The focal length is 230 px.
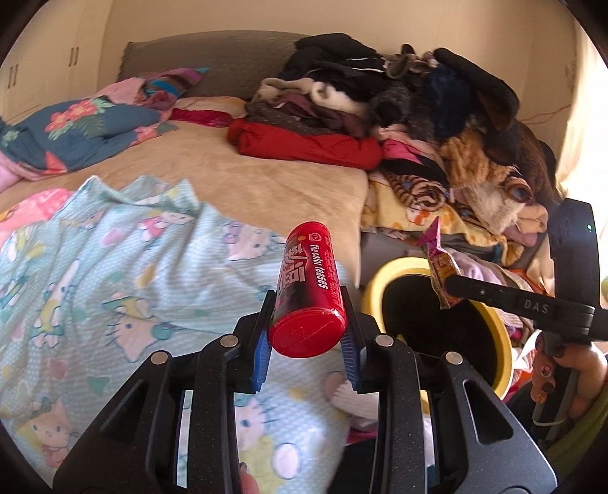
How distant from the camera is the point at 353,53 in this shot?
772 mm

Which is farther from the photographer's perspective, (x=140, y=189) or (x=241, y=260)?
(x=140, y=189)

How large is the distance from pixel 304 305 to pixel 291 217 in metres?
0.354

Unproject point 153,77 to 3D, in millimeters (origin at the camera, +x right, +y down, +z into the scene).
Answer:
(-985, -1075, 1004)

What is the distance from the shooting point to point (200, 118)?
3.146ft

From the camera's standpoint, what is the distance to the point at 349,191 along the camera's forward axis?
23.48 inches

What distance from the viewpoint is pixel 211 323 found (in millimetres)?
222

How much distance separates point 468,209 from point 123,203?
1034 mm

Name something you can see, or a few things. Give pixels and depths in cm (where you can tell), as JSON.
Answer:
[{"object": "red cylindrical tube", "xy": [309, 288], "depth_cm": 9.3}, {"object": "wrapper", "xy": [441, 265], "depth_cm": 18.4}, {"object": "light blue Hello Kitty blanket", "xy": [95, 284]}, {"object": "tan bed", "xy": [266, 182], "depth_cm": 54.2}, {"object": "bin", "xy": [504, 338]}]

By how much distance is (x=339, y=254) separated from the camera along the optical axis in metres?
0.389

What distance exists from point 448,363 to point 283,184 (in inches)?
20.86

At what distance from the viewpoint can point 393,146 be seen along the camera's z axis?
0.753 metres

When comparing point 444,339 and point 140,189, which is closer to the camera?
point 444,339

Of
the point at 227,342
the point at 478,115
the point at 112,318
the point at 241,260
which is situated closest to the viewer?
the point at 227,342

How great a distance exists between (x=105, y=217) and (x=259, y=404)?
33.0 centimetres

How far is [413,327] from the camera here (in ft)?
1.340

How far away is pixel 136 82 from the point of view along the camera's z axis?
0.819 meters

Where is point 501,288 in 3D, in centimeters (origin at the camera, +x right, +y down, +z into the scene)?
(15.5, 3.7, 13.2)
